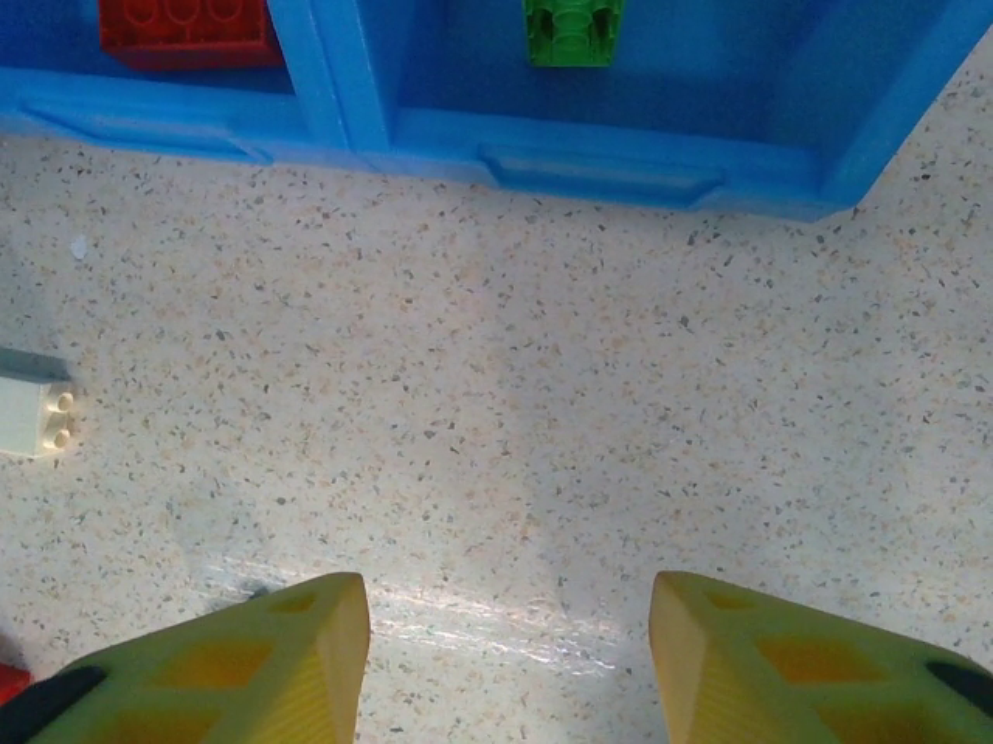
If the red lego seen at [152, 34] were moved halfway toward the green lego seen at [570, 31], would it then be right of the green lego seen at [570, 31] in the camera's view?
no
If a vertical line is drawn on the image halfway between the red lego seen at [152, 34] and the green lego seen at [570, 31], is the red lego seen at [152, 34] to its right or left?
left
